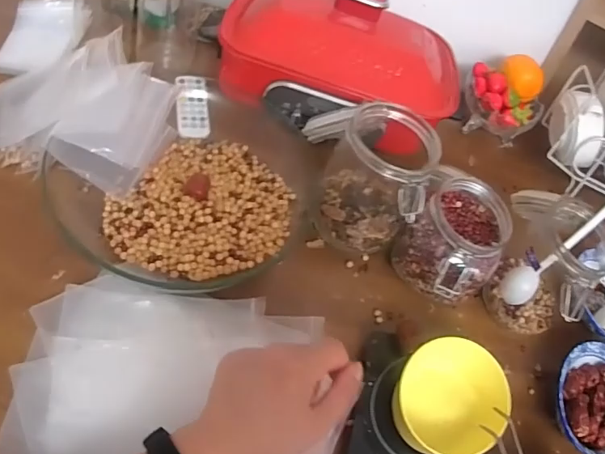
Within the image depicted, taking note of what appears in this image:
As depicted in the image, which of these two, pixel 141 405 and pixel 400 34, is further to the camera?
pixel 400 34

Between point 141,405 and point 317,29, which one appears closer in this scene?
point 141,405

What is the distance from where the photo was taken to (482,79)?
67.9cm

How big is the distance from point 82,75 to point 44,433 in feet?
1.244

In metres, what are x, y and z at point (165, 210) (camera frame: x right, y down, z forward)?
(-0.137, -0.016, 0.485)

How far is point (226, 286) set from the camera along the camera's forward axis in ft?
1.536

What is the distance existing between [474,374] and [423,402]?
7.3 cm

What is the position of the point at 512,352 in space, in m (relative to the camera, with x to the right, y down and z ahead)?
(0.247, 0.149, 0.536)

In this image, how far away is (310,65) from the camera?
0.589m

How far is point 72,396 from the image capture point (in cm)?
37.3

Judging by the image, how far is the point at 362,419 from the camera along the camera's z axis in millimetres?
441

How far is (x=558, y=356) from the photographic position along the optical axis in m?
0.549

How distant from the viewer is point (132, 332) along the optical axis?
1.398 feet

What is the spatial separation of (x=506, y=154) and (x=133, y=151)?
55.8cm

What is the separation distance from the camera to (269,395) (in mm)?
328

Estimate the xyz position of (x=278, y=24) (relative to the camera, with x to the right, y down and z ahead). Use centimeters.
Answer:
(-2.8, -26.1, 60.9)

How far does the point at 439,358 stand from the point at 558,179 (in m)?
0.423

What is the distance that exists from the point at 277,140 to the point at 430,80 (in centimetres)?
21.2

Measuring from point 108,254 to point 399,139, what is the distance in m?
0.361

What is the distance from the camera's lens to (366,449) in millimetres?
423
